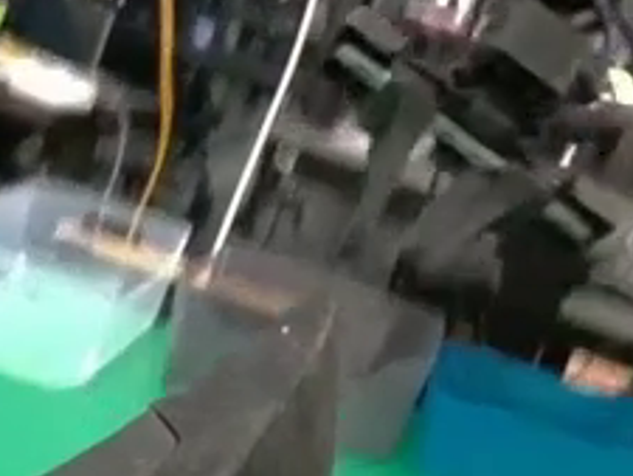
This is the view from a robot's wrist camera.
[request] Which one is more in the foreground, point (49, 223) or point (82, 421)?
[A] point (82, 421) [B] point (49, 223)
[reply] A
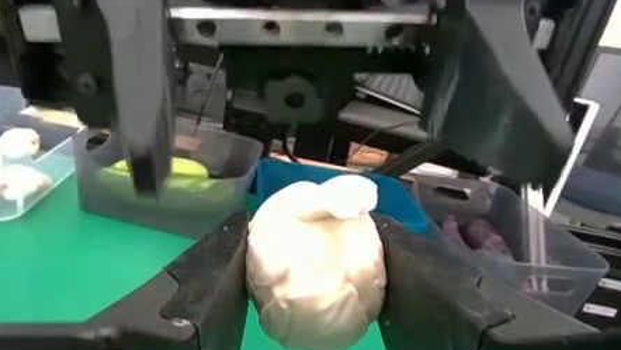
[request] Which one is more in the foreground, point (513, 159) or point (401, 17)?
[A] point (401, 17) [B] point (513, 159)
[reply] B
